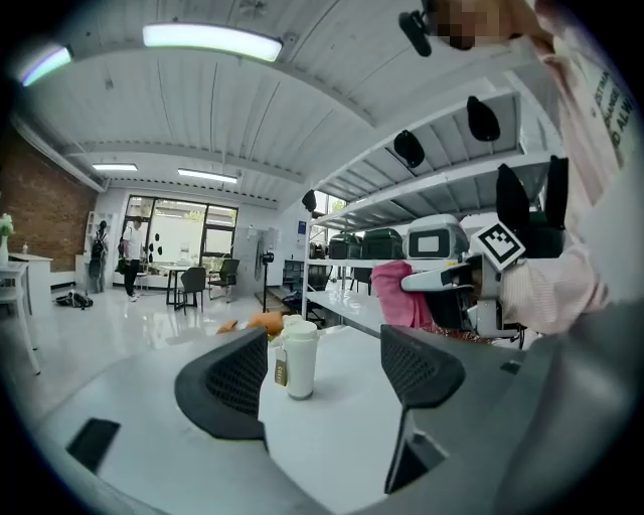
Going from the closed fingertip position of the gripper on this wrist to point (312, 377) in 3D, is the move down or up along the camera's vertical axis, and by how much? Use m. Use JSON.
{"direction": "down", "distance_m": 0.241}

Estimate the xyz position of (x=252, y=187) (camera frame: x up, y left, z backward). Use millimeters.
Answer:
(1826, 1994, -3662)

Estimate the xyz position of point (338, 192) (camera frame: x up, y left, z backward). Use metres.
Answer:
(0.768, -0.152, -1.776)

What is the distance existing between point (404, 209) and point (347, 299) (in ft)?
3.14

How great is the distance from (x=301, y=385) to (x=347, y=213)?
1.25 meters

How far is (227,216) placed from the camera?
3863 millimetres

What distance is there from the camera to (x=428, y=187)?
666 millimetres

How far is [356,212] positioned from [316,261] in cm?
59.1

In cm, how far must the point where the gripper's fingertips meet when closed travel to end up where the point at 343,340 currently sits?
61.6

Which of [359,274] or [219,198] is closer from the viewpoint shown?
[359,274]

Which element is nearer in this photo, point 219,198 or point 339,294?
point 339,294

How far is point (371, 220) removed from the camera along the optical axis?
1.47m

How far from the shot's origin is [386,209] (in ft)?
3.73

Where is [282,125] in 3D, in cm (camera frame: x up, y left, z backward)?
(187.2, 63.1, -174.5)

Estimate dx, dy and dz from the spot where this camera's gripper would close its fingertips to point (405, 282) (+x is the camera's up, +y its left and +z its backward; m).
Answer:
(0.010, -0.118, -0.115)

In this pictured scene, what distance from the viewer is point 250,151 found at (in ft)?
7.40

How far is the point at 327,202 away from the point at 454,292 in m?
5.32

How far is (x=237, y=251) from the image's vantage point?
381.1 cm

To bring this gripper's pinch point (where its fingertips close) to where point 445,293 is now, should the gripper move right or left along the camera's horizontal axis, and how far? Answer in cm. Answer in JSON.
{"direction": "right", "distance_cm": 18.1}

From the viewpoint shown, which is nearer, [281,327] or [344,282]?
[281,327]

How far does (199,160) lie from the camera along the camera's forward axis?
2096 millimetres

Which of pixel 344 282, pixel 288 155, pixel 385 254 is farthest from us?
pixel 288 155

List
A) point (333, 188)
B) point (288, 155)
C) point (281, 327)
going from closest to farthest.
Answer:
point (281, 327)
point (333, 188)
point (288, 155)

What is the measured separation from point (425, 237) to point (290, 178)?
301.8 cm

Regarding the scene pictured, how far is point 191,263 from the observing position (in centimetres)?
331.7

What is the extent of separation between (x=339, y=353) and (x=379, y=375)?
0.17 meters

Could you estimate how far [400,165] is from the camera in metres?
1.12
